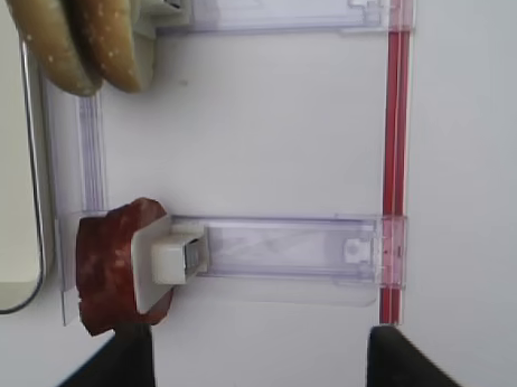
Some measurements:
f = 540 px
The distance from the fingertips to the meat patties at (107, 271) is 15 cm.
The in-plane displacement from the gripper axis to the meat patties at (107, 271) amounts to 7 cm left and 4 cm down.
